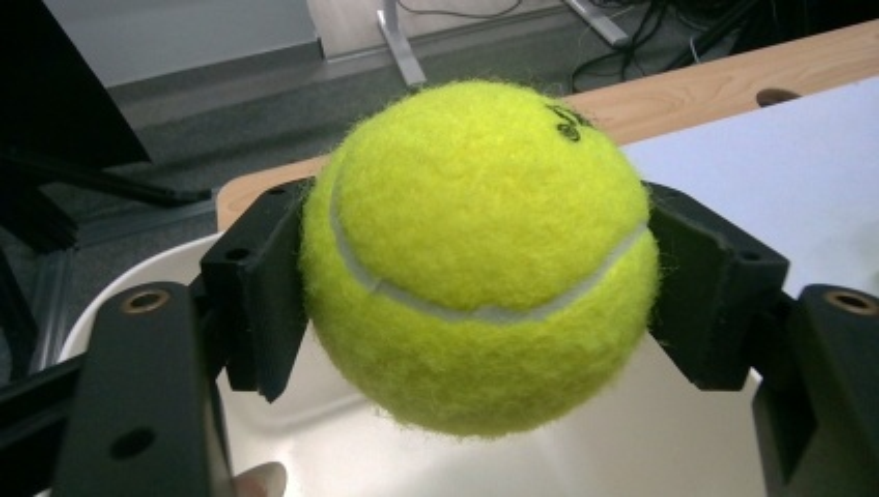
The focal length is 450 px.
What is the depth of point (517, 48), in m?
1.69
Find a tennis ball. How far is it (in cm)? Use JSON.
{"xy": [477, 264], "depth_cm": 7.4}
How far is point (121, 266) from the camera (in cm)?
113.8
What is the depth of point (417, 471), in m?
0.24
